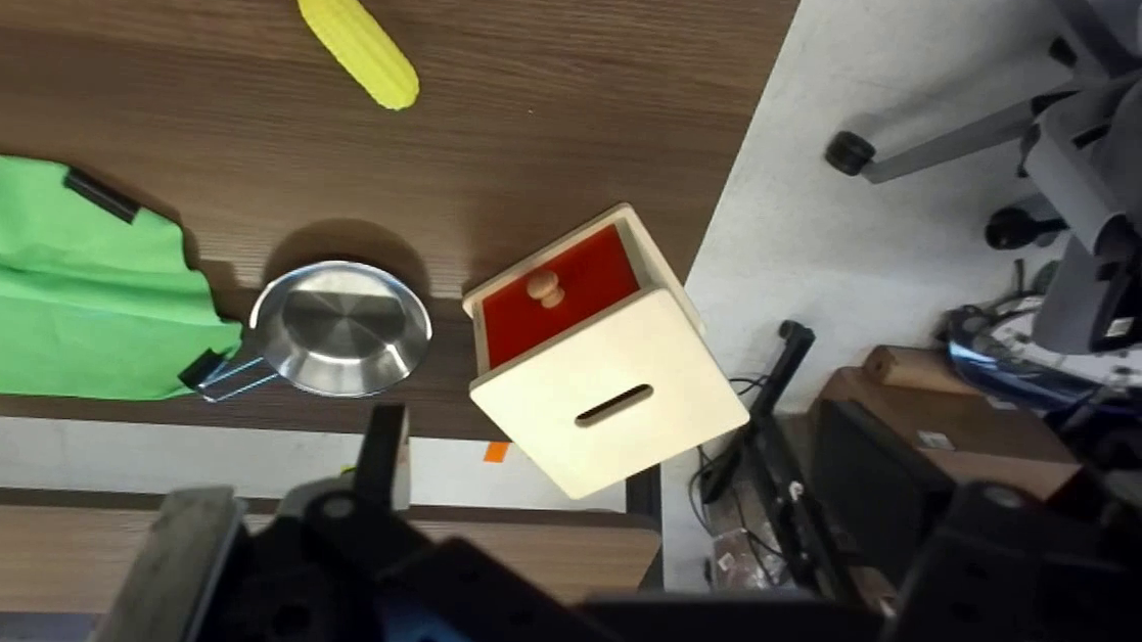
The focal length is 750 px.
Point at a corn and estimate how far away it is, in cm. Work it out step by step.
Pixel: (357, 44)
Opposite edges: (334, 59), (378, 22)
Span in pixels = sqrt((378 - 334)**2 + (59 - 22)**2) = 57 px
Physical span ~ 3.2 cm
Distance from the camera = focal length * physical span / span in pixels = 750 * 3.2 / 57 = 42.1 cm
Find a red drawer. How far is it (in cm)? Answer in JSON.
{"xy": [575, 300], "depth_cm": 48.9}
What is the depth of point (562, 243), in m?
0.534
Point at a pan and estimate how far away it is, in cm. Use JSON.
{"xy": [345, 330], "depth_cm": 60.3}
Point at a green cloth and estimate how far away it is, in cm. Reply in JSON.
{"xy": [29, 283], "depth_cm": 55.4}
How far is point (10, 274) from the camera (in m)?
0.552
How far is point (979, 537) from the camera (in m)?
0.102
